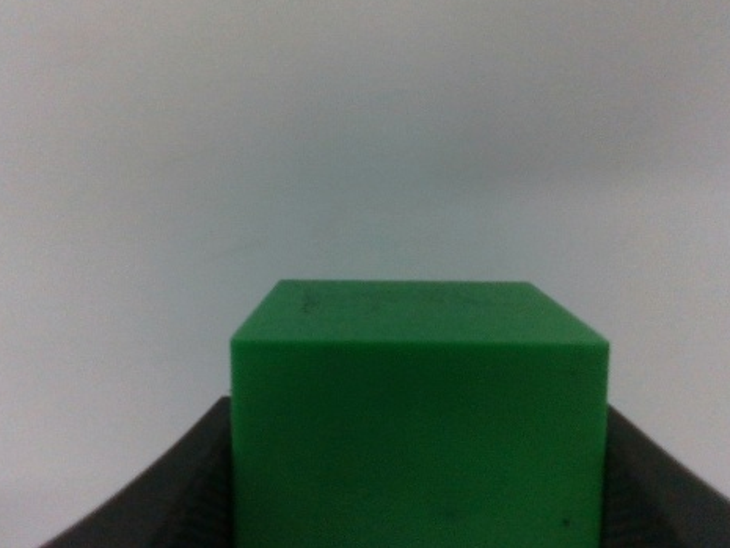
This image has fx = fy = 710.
The distance from the camera to the green cube at pixel (x=416, y=405) is 3.8 inches.
The surface at (x=242, y=93) lies at roughly 7.6 inches from the camera.
The green cube at pixel (x=416, y=405) and the surface at (x=242, y=93) are 4.9 inches apart.
